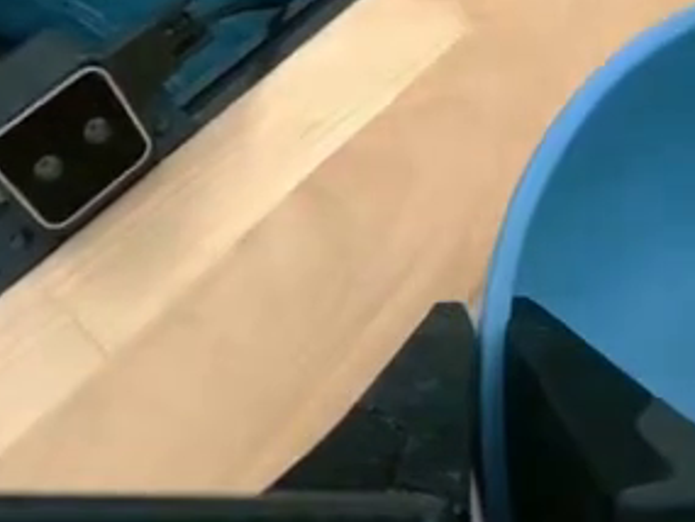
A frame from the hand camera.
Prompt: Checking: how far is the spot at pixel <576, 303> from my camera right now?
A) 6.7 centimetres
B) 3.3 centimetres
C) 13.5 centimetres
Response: C

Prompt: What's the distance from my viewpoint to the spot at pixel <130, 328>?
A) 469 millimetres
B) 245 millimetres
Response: B

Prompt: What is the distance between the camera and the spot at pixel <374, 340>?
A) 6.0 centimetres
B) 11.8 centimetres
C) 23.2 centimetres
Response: C

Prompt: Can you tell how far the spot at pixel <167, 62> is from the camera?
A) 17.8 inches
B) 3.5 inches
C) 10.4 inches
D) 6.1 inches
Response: C

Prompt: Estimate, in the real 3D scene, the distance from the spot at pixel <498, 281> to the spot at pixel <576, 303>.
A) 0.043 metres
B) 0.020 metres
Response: A

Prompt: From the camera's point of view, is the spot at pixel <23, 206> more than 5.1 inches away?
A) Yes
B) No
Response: A

